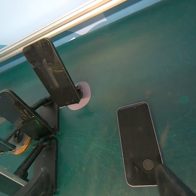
is the phone @ (139, 143) on the gripper's right side
Answer yes or no.

Yes.

Ignoring left-right and up-down, how far ahead of the fingers along the approach axis is the phone @ (139, 143)? I need it in m.

0.126 metres.

